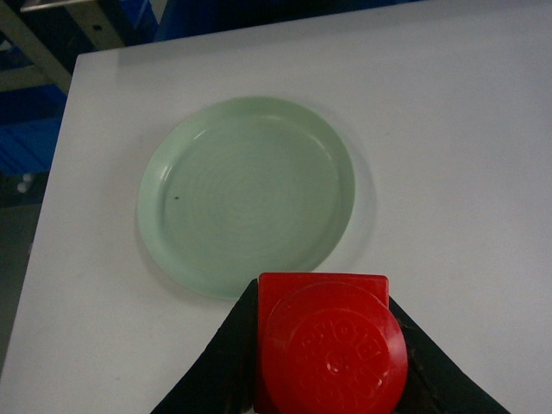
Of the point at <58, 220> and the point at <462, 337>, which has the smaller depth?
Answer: Looks like the point at <462, 337>.
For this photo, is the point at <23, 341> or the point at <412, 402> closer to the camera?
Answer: The point at <412, 402> is nearer the lens.
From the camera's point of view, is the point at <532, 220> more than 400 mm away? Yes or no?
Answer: No
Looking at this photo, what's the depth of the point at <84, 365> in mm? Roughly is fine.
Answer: The camera is 264 mm from the point at <84, 365>.
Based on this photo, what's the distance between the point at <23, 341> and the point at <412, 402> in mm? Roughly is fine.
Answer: I get 320 mm.
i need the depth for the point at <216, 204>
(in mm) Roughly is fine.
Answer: Roughly 299 mm from the viewpoint.
